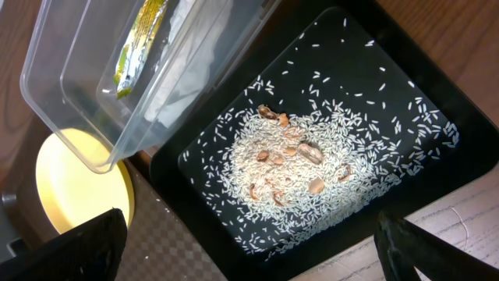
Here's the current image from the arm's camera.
Q: Is the right half of the image free of the part of the black tray near <422, 188>?
A: no
Q: Could the gripper sweep through the whole right half of the photo and hit the part of the yellow plate near <80, 193>?
A: no
